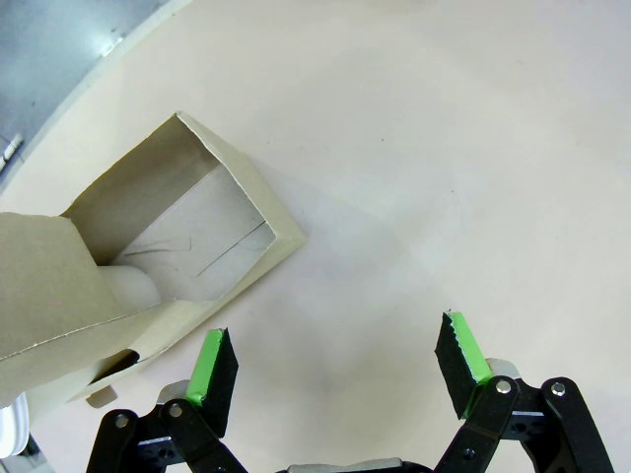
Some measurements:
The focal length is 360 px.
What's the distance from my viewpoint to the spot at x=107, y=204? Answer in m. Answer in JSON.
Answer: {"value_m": 0.193}
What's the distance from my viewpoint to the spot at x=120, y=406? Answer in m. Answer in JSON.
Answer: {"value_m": 0.258}
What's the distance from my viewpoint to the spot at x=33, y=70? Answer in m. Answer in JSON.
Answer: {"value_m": 1.340}
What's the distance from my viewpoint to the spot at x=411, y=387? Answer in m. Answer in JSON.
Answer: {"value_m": 0.226}
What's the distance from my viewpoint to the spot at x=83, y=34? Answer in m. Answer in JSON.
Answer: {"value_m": 1.290}
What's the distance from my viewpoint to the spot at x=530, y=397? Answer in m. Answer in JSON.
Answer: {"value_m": 0.084}
